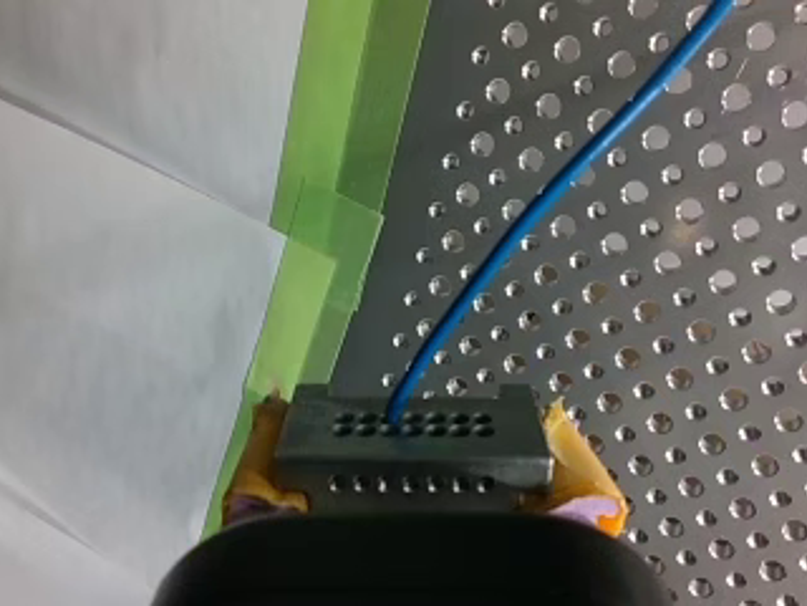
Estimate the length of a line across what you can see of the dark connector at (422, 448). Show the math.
Actual size ~ 4.3 cm
Endpoints: (273, 448), (548, 448)
Size in pixels = 548 - 273 = 275 px
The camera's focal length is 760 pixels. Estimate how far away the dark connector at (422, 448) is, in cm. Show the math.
Distance from the camera = focal length * actual size / size in pixels = 760 * 4.3 / 275 = 11.9 cm
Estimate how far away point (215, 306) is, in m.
0.37
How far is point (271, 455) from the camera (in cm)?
12.3
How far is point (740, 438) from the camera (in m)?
0.29
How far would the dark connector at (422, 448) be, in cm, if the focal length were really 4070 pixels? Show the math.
Distance from the camera = focal length * actual size / size in pixels = 4070 * 4.3 / 275 = 63.6 cm
